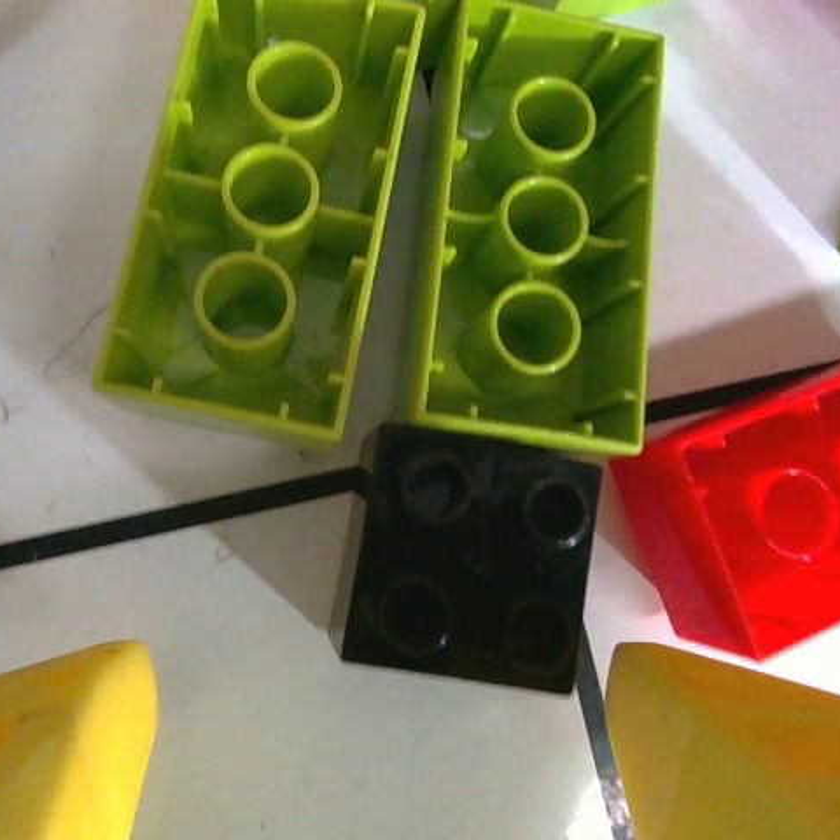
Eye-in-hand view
Operator: If every pixel's x is replaced by image width minus x, does the square black four-stud brick at <468, 552> then sit to the left or right of the red brick at <793, 508>?
Robot: right
Operator: If someone pokes the right side of the red brick at <793, 508> from the camera's perspective, does it slide farther or closer with respect to the square black four-stud brick at <468, 552>?
Robot: closer
